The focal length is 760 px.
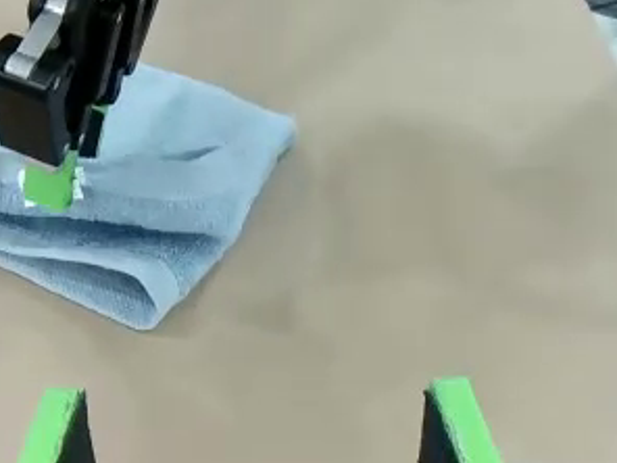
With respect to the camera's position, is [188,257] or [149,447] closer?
[149,447]

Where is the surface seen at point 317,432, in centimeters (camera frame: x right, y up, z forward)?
(0.5, -9.5, 35.0)

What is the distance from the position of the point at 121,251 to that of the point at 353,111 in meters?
0.20

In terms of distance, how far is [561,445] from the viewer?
0.37m

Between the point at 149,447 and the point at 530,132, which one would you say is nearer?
the point at 149,447

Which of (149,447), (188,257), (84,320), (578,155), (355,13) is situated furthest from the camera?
(355,13)

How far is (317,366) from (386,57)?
281mm

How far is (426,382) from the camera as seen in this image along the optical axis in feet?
1.25

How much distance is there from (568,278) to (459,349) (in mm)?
102

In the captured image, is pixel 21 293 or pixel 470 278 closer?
pixel 21 293

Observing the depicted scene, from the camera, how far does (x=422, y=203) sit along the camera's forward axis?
1.531 feet

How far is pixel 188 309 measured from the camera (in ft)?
1.25

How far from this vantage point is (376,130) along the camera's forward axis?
503 millimetres

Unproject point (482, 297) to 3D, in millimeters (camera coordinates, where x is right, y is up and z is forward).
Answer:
(100, -38, 427)

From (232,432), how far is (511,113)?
1.098ft

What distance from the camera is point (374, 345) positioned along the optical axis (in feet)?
1.28

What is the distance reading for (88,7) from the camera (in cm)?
25.5

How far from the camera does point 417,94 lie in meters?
0.54

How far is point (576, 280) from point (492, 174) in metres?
0.10

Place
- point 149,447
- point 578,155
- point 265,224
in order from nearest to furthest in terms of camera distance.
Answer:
point 149,447 → point 265,224 → point 578,155

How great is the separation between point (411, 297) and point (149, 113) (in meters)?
0.20

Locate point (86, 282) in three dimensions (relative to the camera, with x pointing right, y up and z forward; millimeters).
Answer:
(-113, -27, 374)

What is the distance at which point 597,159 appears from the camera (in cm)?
53.9
